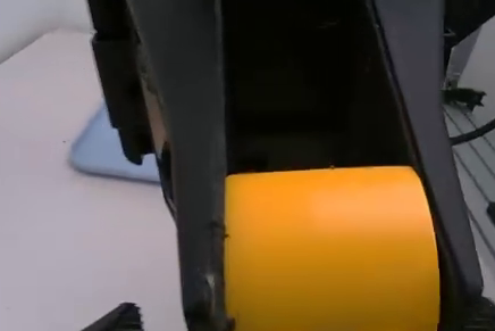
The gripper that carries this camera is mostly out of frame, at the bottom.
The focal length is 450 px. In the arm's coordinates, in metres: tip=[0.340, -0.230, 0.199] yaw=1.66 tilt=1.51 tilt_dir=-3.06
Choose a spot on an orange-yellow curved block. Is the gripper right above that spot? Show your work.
Orange-yellow curved block: at (330, 250)
Going straight down, the gripper lands at: (303, 324)
Error right in the image ≈ -0.001 m
Error up in the image ≈ -0.016 m, after correcting for the viewing angle (in raw pixels, the point is above the landing spot)
Image right, in the arm's axes = (cos(yaw), sin(yaw)) = (cos(1.66), sin(1.66)) = (-0.089, 0.996)
Image up, in the arm's axes = (-sin(yaw), cos(yaw)) = (-0.996, -0.089)
Move = error right × image right + error up × image up = -0.001 × (-0.089, 0.996) + (-0.016) × (-0.996, -0.089) = (0.016, 0.000) m
Goal = tip + move = (0.340, -0.230) + (0.016, 0.000) = (0.356, -0.230) m
Distance to move = √(0.016² + 0.000²) = 0.016 m
Lined up (within 0.02 m)? 0.016 < 0.02, so yes
